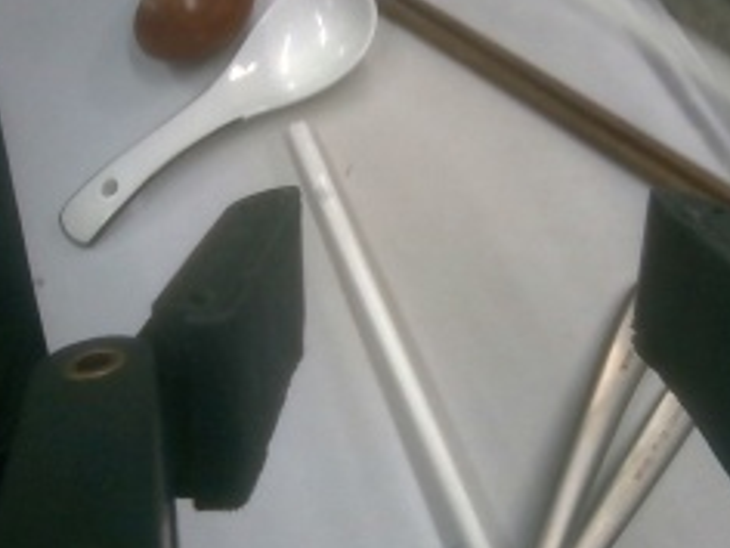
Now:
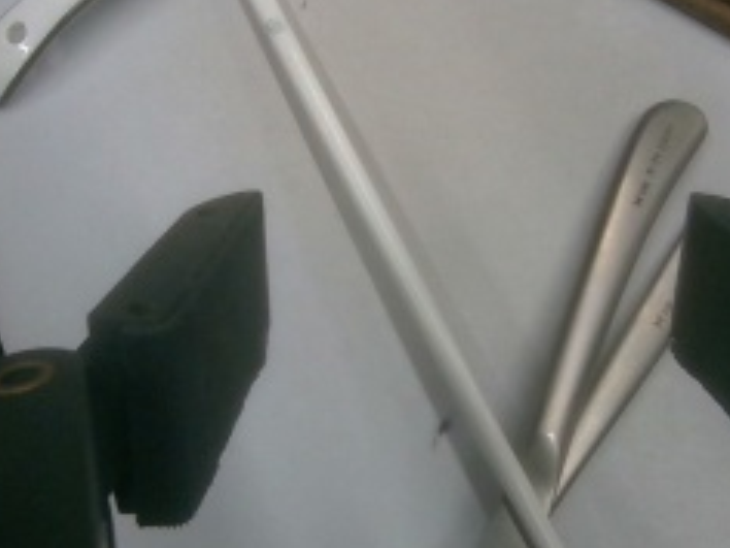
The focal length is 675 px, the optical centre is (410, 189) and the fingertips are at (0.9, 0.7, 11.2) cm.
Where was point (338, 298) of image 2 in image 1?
[363, 434]
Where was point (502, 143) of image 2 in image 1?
[511, 304]
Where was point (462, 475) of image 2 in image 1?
out of view
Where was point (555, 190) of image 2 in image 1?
[555, 347]
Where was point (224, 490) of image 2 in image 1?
out of view
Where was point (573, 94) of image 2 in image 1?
[573, 263]
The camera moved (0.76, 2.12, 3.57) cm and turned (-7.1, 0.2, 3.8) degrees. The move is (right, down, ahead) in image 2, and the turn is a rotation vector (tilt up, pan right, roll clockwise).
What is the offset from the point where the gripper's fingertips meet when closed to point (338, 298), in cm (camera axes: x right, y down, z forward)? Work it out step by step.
Match in image 1: (363, 434)
Lens distortion: small
Without the rotation = (363, 434) rotated by (7.1, -0.2, -3.8) degrees = (375, 346)
Disparity in y = 346 − 298 = 48 px
Pixels from centre = 346 − 189 = 157 px
Depth = (focal length × move down − pixels from centre × move ahead) ÷ disparity = (675 × 2.12 − 157 × 3.57) ÷ 48 = (1431 − 560.49) ÷ 48 = 870.51 ÷ 48 = 18.1 cm
Right of the camera = (x − centre x) × depth ÷ focal length = (338 − 410) × 18.1 ÷ 675 = -1.9 cm
Down from the camera = (y − centre y) × depth ÷ focal length = (298 − 189) × 18.1 ÷ 675 = 2.9 cm
From the fingertips = (right, down, depth) − fingertips = (-1.9, 2.9, 18.1) − (0.9, 0.7, 11.2) = (-2.8, 2.2, 6.9) cm
Would closing now pinch that exact spot? no
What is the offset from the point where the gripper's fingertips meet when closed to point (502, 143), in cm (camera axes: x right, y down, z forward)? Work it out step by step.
Match in image 1: (511, 304)
Lens distortion: small
Without the rotation = (511, 304) rotated by (7.1, -0.2, -3.8) degrees = (512, 213)
Disparity in y = 213 − 143 = 70 px
Pixels from centre = 213 − 189 = 24 px
Depth = (focal length × move down − pixels from centre × move ahead) ÷ disparity = (675 × 2.12 − 24 × 3.57) ÷ 70 = (1431 − 85.68) ÷ 70 = 1345.32 ÷ 70 = 19.2 cm
Right of the camera = (x − centre x) × depth ÷ focal length = (502 − 410) × 19.2 ÷ 675 = 2.6 cm
Down from the camera = (y − centre y) × depth ÷ focal length = (143 − 189) × 19.2 ÷ 675 = -1.3 cm
From the fingertips = (right, down, depth) − fingertips = (2.6, -1.3, 19.2) − (0.9, 0.7, 11.2) = (1.7, -2.0, 8.0) cm
Would closing now pinch that exact spot? no
